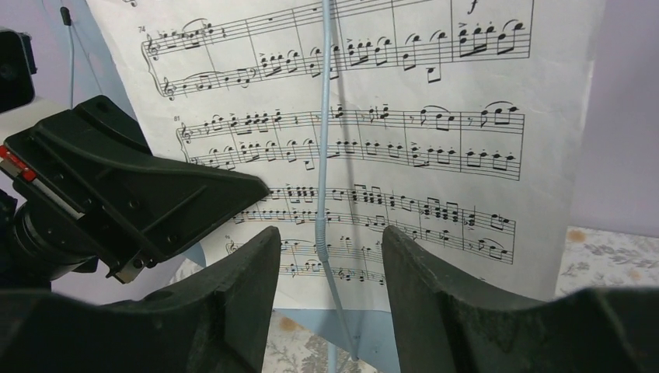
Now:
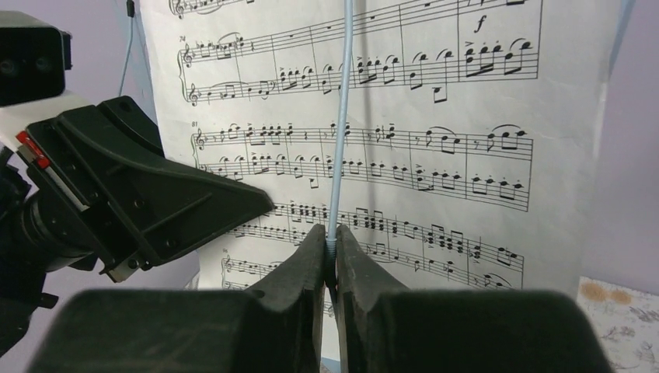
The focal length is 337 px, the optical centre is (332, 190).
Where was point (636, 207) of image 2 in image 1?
[585, 154]
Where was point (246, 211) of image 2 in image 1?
moved
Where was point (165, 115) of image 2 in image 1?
moved
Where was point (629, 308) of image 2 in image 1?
[584, 245]
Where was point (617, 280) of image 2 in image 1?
[573, 221]
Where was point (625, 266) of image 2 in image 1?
[579, 208]
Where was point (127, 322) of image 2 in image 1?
on the gripper
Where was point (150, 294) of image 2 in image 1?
on the gripper
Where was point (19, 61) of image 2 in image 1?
moved
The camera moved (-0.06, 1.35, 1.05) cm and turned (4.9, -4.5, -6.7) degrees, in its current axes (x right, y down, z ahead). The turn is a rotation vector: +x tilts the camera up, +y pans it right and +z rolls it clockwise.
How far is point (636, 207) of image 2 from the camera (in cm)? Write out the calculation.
Same point in image 1: (585, 154)
Lens distortion: small
With the camera's turn undone = (585, 154) rotated by (-4.9, 4.5, 6.7) degrees = (629, 215)
Disparity in y = 215 - 207 = 8 px, too small to triangulate
Depth ≈ 51.3 cm
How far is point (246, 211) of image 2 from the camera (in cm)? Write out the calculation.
Same point in image 1: it moved, so can't triangulate
Depth ≈ 19.4 cm
